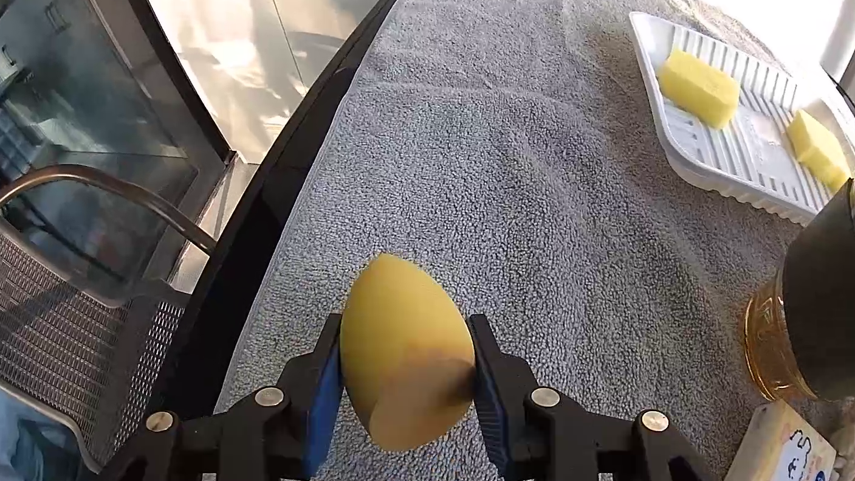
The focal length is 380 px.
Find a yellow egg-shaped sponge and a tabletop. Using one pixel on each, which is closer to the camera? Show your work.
Yellow egg-shaped sponge: at (405, 359), depth ≈ 8.7 cm
Tabletop: at (469, 159), depth ≈ 20.6 cm
Compare the depths: 8.7 < 20.6
Closer to the camera: yellow egg-shaped sponge
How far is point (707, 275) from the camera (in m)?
0.151
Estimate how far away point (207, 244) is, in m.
0.478
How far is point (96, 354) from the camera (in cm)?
47.0
